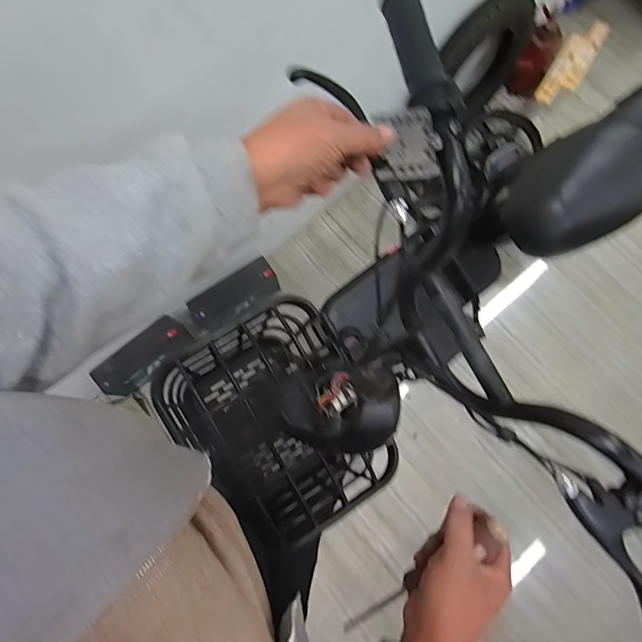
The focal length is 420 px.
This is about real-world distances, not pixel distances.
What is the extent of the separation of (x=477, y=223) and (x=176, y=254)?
88.7 cm

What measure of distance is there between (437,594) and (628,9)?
85.10 inches

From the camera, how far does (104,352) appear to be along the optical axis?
1.122 meters

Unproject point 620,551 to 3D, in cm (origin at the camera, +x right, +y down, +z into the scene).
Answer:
(23.9, 18.4, 33.4)

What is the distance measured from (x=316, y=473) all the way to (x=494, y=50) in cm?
126.9

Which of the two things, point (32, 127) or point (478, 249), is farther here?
point (478, 249)

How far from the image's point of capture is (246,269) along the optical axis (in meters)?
1.191

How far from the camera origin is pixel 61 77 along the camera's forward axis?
0.568m

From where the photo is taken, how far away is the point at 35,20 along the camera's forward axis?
0.480 metres

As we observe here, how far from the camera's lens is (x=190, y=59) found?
67.0 cm

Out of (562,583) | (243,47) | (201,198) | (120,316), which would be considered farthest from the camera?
(562,583)

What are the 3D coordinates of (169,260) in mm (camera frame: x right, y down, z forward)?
(-101, -40, 279)

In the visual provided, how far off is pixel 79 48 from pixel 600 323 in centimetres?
190.1

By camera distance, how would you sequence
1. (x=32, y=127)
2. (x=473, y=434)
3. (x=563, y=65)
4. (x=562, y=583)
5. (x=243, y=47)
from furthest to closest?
(x=562, y=583) → (x=563, y=65) → (x=473, y=434) → (x=243, y=47) → (x=32, y=127)

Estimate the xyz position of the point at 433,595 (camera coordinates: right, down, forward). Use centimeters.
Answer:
(9.1, 22.2, 33.9)

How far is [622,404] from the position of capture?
1.618 m

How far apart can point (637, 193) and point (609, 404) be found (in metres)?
1.194

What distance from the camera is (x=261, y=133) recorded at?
11.54 inches

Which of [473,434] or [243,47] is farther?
[473,434]

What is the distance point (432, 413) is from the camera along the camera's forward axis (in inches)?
51.24

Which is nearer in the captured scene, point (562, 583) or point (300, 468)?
point (300, 468)

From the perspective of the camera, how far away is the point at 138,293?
0.285m

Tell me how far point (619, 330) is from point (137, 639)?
6.388ft
